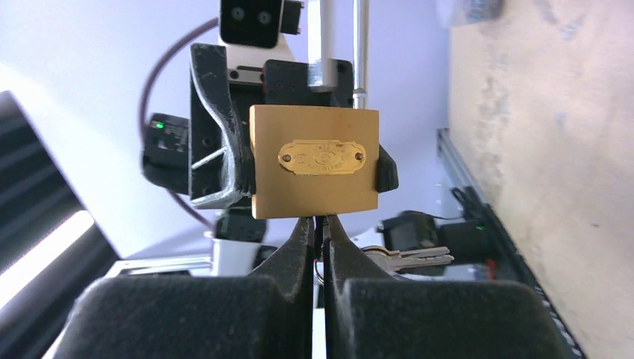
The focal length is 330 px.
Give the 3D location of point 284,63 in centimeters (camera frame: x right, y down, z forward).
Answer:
(-2.6, -8.3, 22.1)

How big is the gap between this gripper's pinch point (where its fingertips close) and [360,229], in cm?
72.2

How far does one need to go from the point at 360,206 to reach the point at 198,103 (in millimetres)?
119

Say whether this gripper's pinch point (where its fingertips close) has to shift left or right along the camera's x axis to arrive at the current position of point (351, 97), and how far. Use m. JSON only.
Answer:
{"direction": "right", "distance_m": 0.020}

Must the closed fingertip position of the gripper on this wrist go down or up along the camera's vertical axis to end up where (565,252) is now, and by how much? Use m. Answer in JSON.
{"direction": "down", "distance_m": 0.046}

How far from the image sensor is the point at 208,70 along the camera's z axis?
0.609 feet

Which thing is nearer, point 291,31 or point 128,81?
point 291,31

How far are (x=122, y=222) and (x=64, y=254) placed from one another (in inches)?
70.44

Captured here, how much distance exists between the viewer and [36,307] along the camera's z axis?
193.9 centimetres

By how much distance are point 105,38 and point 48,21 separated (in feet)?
0.344

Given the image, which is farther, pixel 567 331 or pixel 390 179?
pixel 567 331

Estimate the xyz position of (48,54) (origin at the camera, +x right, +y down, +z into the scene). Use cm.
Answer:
(-55.4, -26.2, 64.7)

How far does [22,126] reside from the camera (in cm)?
223.6

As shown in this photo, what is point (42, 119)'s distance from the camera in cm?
72.8

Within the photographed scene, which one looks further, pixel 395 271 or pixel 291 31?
pixel 395 271

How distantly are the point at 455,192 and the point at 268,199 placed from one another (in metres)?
0.528

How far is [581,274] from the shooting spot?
0.272m

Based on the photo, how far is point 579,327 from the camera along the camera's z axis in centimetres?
28.6

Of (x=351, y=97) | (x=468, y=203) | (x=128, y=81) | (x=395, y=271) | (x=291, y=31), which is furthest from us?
(x=128, y=81)

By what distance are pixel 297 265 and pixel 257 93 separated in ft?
0.553

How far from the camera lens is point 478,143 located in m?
0.483

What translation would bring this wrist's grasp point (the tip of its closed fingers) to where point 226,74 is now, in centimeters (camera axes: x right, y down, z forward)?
(-5.5, -7.9, 3.9)

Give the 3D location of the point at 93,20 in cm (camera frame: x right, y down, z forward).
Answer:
(-43.4, -31.0, 60.5)

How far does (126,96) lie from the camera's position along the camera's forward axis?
68.4cm

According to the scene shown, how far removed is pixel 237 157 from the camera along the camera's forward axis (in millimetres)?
126

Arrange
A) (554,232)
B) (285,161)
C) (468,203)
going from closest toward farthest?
(285,161) < (554,232) < (468,203)
